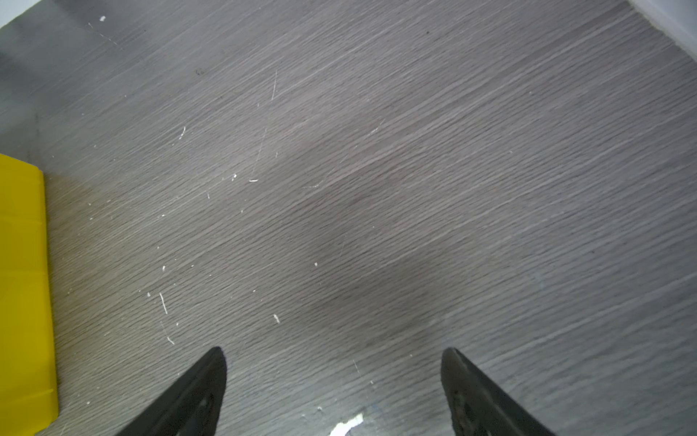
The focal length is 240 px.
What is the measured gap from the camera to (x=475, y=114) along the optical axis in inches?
6.24

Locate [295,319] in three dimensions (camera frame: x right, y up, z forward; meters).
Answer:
(-0.030, -0.062, 0.155)

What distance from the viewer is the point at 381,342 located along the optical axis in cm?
14.1

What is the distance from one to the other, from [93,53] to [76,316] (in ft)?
0.828

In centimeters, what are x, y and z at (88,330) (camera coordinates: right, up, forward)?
(-19.5, -8.3, 18.7)

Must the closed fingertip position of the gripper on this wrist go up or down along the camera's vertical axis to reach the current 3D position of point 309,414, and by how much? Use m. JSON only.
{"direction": "down", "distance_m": 0.058}

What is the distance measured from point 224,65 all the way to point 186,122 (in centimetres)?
5.7

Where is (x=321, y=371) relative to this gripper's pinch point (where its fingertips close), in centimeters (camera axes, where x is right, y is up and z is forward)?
(-1.1, -3.6, 5.1)

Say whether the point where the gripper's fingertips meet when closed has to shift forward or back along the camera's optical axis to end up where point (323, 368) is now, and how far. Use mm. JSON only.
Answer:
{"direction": "forward", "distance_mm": 51}

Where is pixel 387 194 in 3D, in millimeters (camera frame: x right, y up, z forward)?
(30, 12, 159)

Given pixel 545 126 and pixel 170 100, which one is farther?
pixel 170 100

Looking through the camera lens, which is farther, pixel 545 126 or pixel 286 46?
pixel 286 46

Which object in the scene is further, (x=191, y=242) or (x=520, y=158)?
(x=191, y=242)

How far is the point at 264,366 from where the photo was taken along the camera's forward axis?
153mm

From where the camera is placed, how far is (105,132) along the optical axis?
0.229 meters

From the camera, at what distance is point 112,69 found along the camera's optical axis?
247mm

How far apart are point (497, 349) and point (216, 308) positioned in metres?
0.173

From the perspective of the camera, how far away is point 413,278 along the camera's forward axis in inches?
5.71

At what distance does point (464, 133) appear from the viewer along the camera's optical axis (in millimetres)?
157

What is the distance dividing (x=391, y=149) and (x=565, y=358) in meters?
0.141

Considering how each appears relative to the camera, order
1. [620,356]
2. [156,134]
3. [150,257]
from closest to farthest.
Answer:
[620,356]
[150,257]
[156,134]

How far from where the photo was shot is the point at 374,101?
0.176m

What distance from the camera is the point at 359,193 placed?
0.536 ft

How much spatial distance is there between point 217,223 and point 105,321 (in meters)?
0.112

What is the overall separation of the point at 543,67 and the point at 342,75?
5.22 inches

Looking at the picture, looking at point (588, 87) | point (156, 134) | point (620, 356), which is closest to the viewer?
point (620, 356)

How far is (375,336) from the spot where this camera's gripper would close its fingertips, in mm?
55
